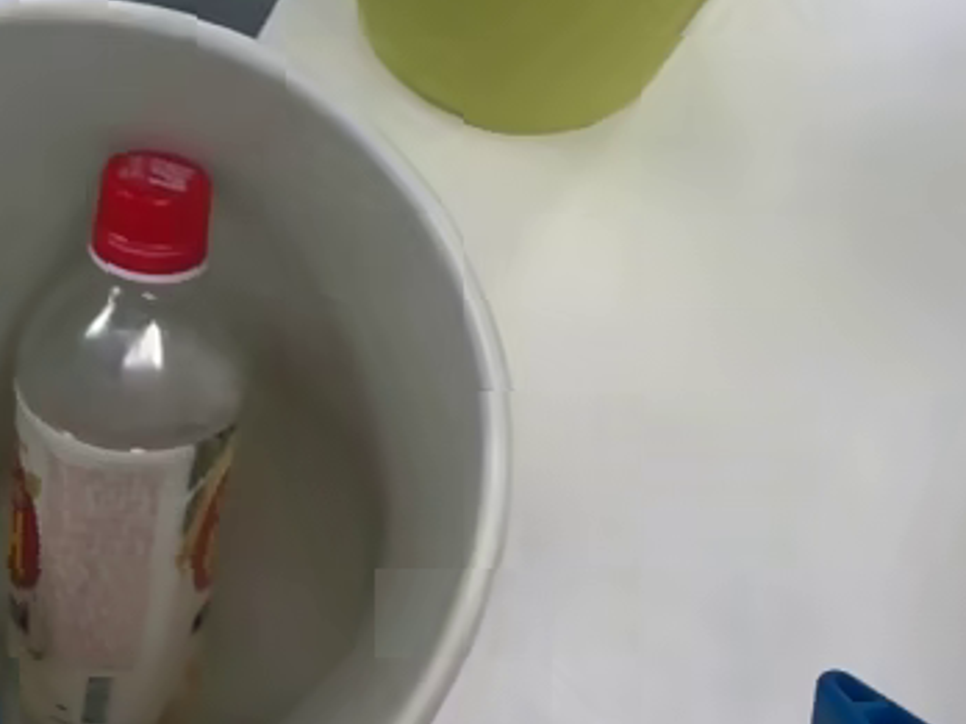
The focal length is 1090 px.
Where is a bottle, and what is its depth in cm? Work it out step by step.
Pixel: (129, 400)
Edge pixels: (18, 446), (232, 453)
Apparent size = sqrt((232 - 18)**2 + (453 - 446)**2) = 214 px
True size ~ 6.3 cm
Distance from the camera = focal length * true size / apparent size = 1090 * 6.3 / 214 = 32.1 cm
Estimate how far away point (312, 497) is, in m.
0.447
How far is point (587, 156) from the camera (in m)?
0.508
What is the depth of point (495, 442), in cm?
23.1
